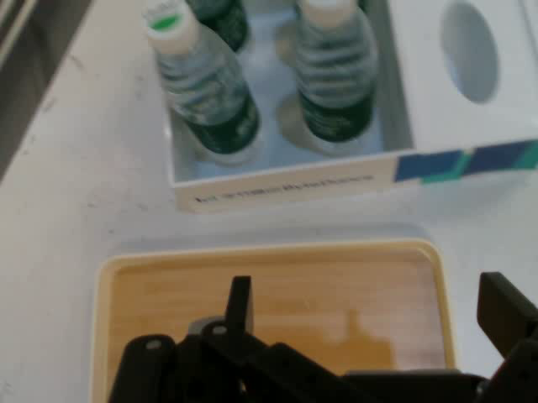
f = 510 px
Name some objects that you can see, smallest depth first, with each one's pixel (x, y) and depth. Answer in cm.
clear plastic water bottle: [336, 58], 32.8 cm
clear plastic water bottle: [203, 81], 34.5 cm
white cardboard box: [457, 91], 38.3 cm
wooden tray: [345, 307], 42.9 cm

